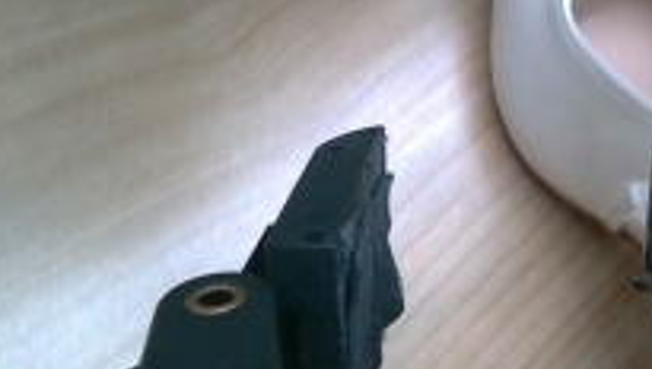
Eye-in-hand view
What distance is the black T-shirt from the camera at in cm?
I'd need a view that shows the black T-shirt, and this one doesn't.

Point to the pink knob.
There isn't a pink knob in this view.

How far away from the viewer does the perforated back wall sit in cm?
I can't spot any perforated back wall.

